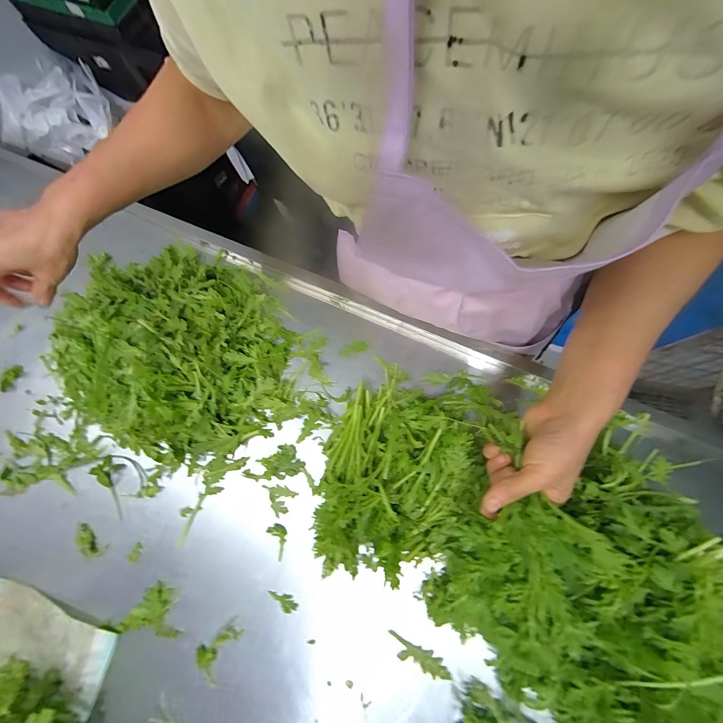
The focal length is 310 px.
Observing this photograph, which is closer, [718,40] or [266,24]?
[718,40]

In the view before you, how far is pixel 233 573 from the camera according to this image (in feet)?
1.272

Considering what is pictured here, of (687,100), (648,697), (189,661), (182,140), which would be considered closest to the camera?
(687,100)

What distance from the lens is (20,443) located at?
0.445 metres

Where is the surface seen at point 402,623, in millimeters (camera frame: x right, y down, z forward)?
(47, 299, 354)

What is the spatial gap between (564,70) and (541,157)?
36mm

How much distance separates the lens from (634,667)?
255mm

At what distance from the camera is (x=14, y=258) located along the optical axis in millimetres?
309

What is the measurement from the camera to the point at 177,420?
0.396 m

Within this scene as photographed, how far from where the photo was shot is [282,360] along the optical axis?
445 mm

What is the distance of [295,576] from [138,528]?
0.219 m

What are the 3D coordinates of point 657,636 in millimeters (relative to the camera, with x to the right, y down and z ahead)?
(239, 223, 250)

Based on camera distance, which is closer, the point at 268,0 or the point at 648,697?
the point at 268,0

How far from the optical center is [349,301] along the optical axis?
461 millimetres

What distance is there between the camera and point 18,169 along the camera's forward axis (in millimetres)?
765

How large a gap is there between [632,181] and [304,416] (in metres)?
0.385

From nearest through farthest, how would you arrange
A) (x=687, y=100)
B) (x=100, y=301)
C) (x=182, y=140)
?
(x=687, y=100)
(x=182, y=140)
(x=100, y=301)

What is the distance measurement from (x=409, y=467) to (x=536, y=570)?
14.6 centimetres

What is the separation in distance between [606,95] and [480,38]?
0.063 metres

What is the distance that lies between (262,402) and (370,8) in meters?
0.384

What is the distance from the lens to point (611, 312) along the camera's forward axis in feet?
0.885

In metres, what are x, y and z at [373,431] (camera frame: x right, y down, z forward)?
(0.015, 0.085, 0.376)

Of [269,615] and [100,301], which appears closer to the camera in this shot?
[269,615]
